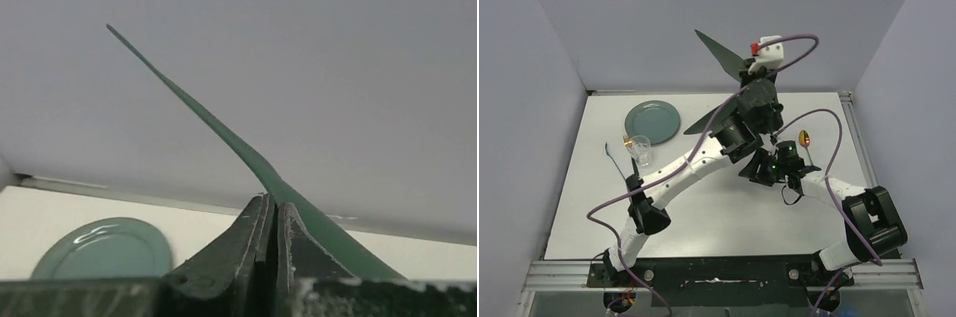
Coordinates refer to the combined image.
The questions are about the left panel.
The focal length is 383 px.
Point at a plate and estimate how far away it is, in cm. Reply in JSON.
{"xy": [106, 249], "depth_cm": 66.6}
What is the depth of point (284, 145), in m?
0.633
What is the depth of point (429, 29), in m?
0.461
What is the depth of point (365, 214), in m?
0.723
